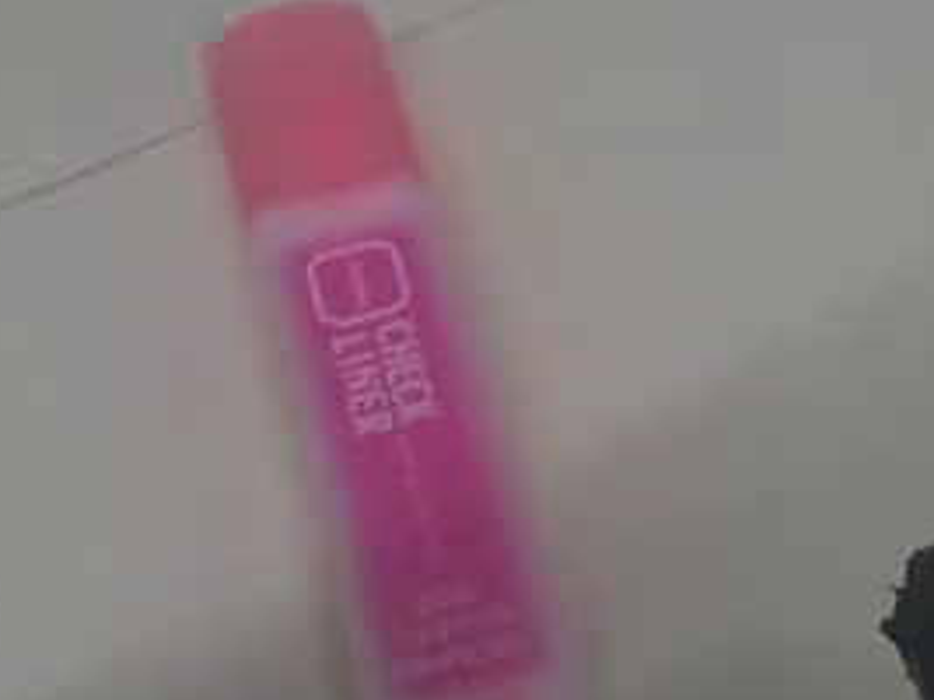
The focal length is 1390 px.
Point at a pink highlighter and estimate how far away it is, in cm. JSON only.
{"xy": [470, 684], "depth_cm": 14.7}
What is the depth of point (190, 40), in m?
0.218
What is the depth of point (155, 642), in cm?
17.0
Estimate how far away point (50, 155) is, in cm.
21.1
